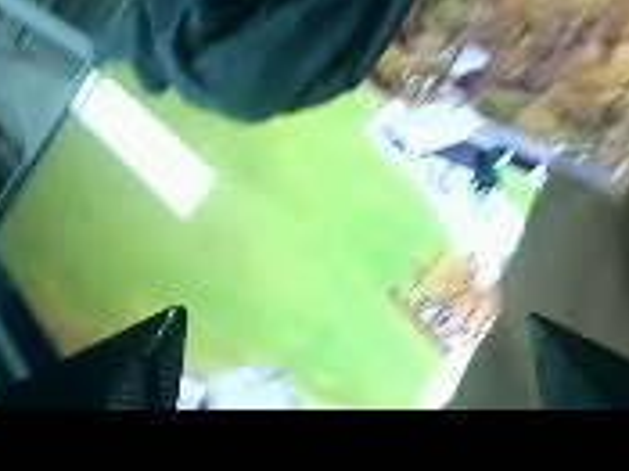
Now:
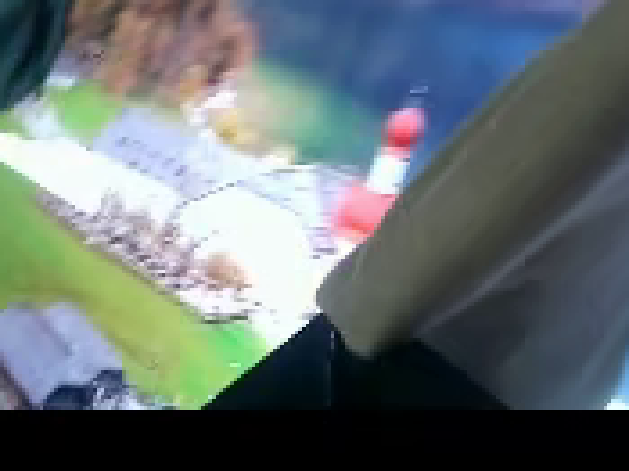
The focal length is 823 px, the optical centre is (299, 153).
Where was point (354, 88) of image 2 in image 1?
out of view
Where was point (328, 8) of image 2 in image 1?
out of view
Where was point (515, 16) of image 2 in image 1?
out of view
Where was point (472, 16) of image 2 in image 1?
out of view
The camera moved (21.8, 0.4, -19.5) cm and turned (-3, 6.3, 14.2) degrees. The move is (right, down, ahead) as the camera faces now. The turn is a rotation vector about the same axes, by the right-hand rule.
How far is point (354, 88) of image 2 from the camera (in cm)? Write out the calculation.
Same point in image 1: out of view, so can't triangulate
Depth: about 54.9 cm
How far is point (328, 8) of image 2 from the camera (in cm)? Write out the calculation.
Same point in image 1: out of view, so can't triangulate
Depth: about 57.6 cm
